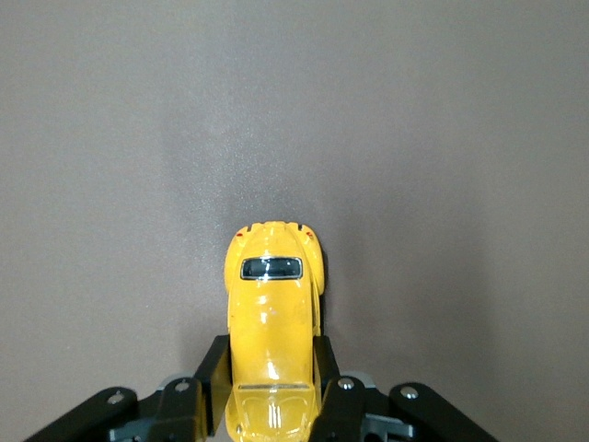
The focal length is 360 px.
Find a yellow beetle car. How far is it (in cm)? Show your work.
Position in the image: (274, 280)
Edge pixels: (229, 331), (320, 331)
Size in pixels = 320 - 229 = 91 px
True size ≈ 3.9 cm
Distance from the camera = focal length * true size / size in pixels = 360 * 3.9 / 91 = 15.4 cm
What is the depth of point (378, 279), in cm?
18.0
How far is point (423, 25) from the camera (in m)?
0.18
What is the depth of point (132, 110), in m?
0.18
